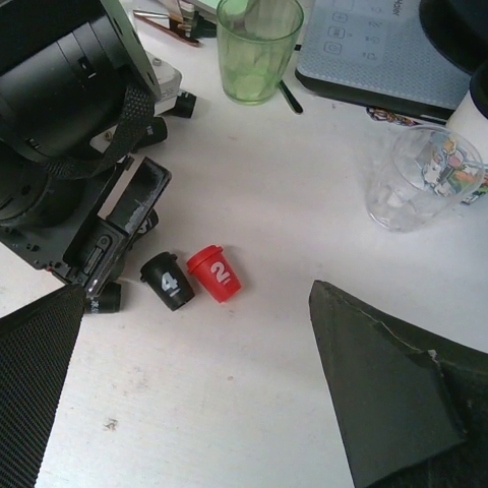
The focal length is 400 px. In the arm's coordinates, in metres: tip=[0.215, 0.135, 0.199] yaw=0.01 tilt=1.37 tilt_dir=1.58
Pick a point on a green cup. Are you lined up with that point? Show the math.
Green cup: pixel (258, 31)
Going straight down, the gripper lands at: (196, 382)
Offset right in the picture ≈ 0.069 m
Offset up in the picture ≈ 0.349 m
Picture right, in the arm's axes = (cos(yaw), sin(yaw)) = (cos(0.01), sin(0.01)) = (1.000, 0.010)
Picture up, in the arm's axes = (-sin(yaw), cos(yaw)) = (-0.010, 1.000)
Move = offset right × picture right + offset up × picture up = 0.069 × (1.000, 0.010) + 0.349 × (-0.010, 1.000) = (0.066, 0.350) m
New position = tip + move = (0.215, 0.135) + (0.066, 0.350) = (0.281, 0.485) m
Distance to move = √(0.066² + 0.350²) = 0.356 m
Lined up (within 0.02 m)? 0.356 ≥ 0.02, so no
